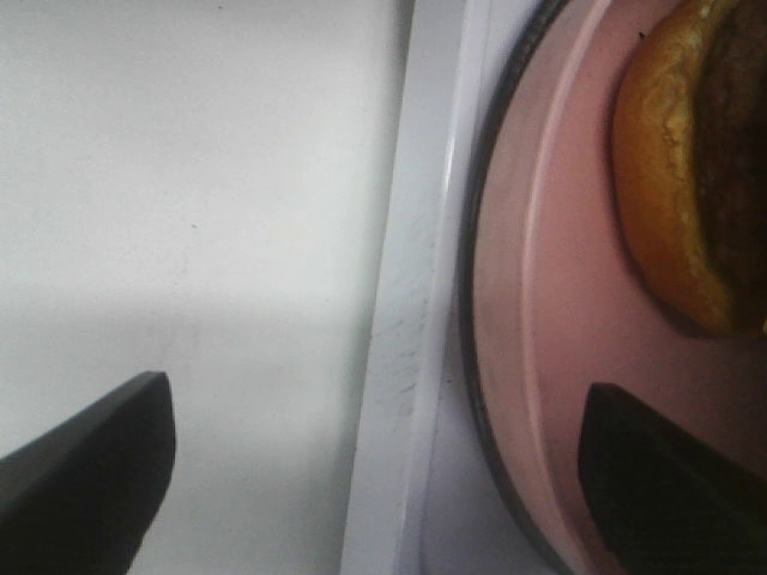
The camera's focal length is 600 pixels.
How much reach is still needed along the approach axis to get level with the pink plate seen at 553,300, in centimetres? 5.1cm.
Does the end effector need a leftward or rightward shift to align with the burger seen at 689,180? Right.
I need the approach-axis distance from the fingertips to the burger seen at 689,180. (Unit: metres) 0.045m.
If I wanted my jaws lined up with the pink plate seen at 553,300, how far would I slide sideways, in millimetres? 48mm to the right.
